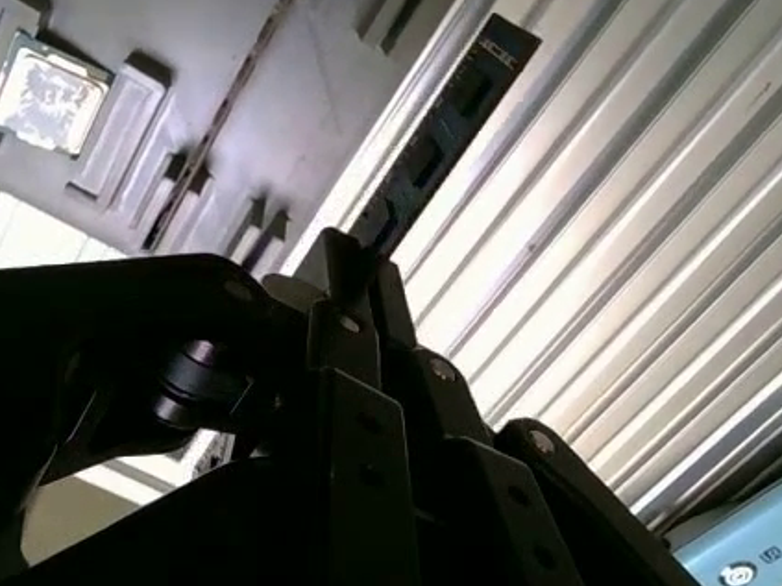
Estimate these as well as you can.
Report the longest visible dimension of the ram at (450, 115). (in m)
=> 0.05m.
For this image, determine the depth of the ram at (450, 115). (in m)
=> 0.14m.
